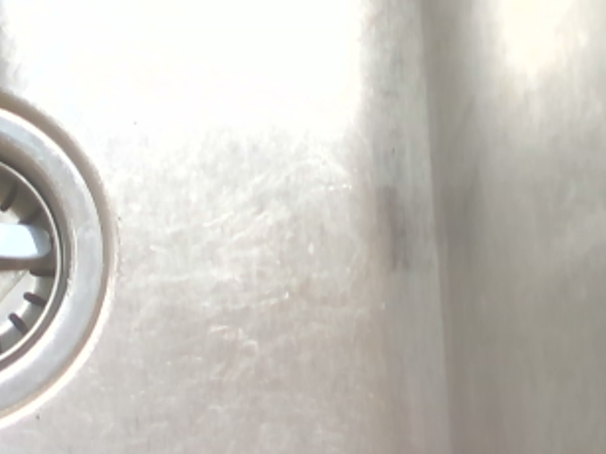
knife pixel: Knife not visible.
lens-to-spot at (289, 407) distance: 39.9 cm.
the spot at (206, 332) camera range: 39.8 cm.
